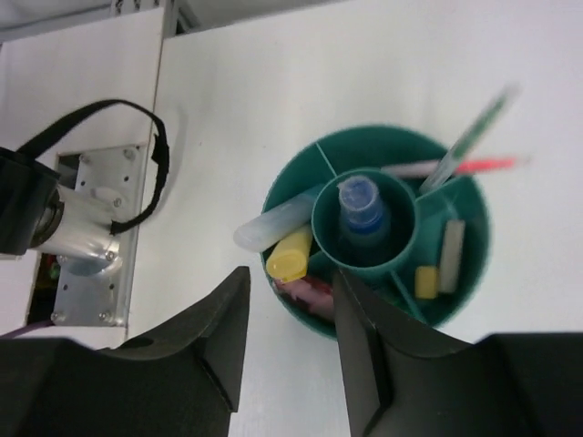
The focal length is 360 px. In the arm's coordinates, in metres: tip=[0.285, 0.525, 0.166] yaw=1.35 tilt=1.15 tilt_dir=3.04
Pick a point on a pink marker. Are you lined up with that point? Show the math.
Pink marker: at (311, 292)
Where the gripper would land, going straight down: (326, 293)
Error right in the picture ≈ -0.010 m
Error up in the picture ≈ 0.001 m
Picture right, in the arm's axes = (cos(yaw), sin(yaw)) = (cos(1.35), sin(1.35)) = (0.219, 0.976)
Picture up, in the arm's axes = (-sin(yaw), cos(yaw)) = (-0.976, 0.219)
Move = error right × picture right + error up × picture up = -0.010 × (0.219, 0.976) + 0.001 × (-0.976, 0.219) = (-0.003, -0.010) m
Goal = tip + move = (0.285, 0.525) + (-0.003, -0.010) = (0.282, 0.515) m
Length of the move = √((-0.003)² + (-0.010)²) = 0.010 m
Lined up (within 0.02 m)? 0.010 < 0.02, so yes
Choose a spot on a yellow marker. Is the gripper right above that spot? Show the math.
Yellow marker: at (290, 255)
Where the gripper would land, going straight down: (326, 293)
Error right in the picture ≈ -0.017 m
Error up in the picture ≈ 0.021 m
Picture right, in the arm's axes = (cos(yaw), sin(yaw)) = (cos(1.35), sin(1.35)) = (0.219, 0.976)
Picture up, in the arm's axes = (-sin(yaw), cos(yaw)) = (-0.976, 0.219)
Move = error right × picture right + error up × picture up = -0.017 × (0.219, 0.976) + 0.021 × (-0.976, 0.219) = (-0.024, -0.012) m
Goal = tip + move = (0.285, 0.525) + (-0.024, -0.012) = (0.261, 0.513) m
Length of the move = √((-0.024)² + (-0.012)²) = 0.027 m
Lined up (within 0.02 m)? 0.027 ≥ 0.02, so no
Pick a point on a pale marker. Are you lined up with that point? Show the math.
Pale marker: at (273, 223)
Where the gripper would land, going straight down: (326, 293)
Error right in the picture ≈ -0.032 m
Error up in the picture ≈ 0.045 m
Picture right, in the arm's axes = (cos(yaw), sin(yaw)) = (cos(1.35), sin(1.35)) = (0.219, 0.976)
Picture up, in the arm's axes = (-sin(yaw), cos(yaw)) = (-0.976, 0.219)
Move = error right × picture right + error up × picture up = -0.032 × (0.219, 0.976) + 0.045 × (-0.976, 0.219) = (-0.051, -0.021) m
Goal = tip + move = (0.285, 0.525) + (-0.051, -0.021) = (0.234, 0.504) m
Length of the move = √((-0.051)² + (-0.021)²) = 0.055 m
Lined up (within 0.02 m)? 0.055 ≥ 0.02, so no
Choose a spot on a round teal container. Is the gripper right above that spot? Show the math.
Round teal container: at (383, 136)
Where the gripper would land, going straight down: (326, 293)
Error right in the picture ≈ 0.044 m
Error up in the picture ≈ 0.113 m
Picture right, in the arm's axes = (cos(yaw), sin(yaw)) = (cos(1.35), sin(1.35)) = (0.219, 0.976)
Picture up, in the arm's axes = (-sin(yaw), cos(yaw)) = (-0.976, 0.219)
Move = error right × picture right + error up × picture up = 0.044 × (0.219, 0.976) + 0.113 × (-0.976, 0.219) = (-0.101, 0.068) m
Goal = tip + move = (0.285, 0.525) + (-0.101, 0.068) = (0.184, 0.593) m
Length of the move = √((-0.101)² + 0.068²) = 0.122 m
Lined up (within 0.02 m)? 0.122 ≥ 0.02, so no
